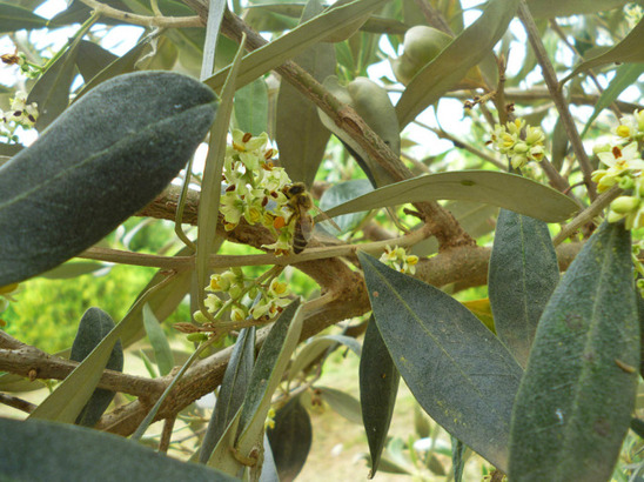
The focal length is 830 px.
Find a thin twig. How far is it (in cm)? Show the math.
Pixel: (588, 214)
Opposite edges: (554, 243), (618, 188)
Size in pixels = √((618 - 554)² + (243 - 188)²) = 84 px
Real size ≈ 1.6 cm
Depth = focal length × real size / size in pixels = 830 × 1.6 / 84 = 15.8 cm
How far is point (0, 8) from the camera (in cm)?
24.4
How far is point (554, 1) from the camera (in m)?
0.252
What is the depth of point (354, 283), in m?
0.206
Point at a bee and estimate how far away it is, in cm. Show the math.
Pixel: (301, 215)
Opposite edges: (297, 182), (303, 249)
Size in pixels = √((303 - 297)² + (249 - 182)²) = 67 px
Real size ≈ 1.3 cm
Depth = focal length × real size / size in pixels = 830 × 1.3 / 67 = 16.1 cm
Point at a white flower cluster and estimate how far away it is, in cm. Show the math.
Pixel: (256, 189)
Opposite edges: (235, 129), (279, 254)
Size in pixels = √((279 - 235)² + (254 - 129)²) = 133 px
Real size ≈ 2.7 cm
Depth = focal length × real size / size in pixels = 830 × 2.7 / 133 = 16.8 cm
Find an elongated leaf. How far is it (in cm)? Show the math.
Pixel: (213, 180)
Opposite edges: (201, 309), (241, 44)
Size in pixels = √((241 - 201)² + (309 - 44)²) = 268 px
Real size ≈ 4.9 cm
Depth = focal length × real size / size in pixels = 830 × 4.9 / 268 = 15.2 cm
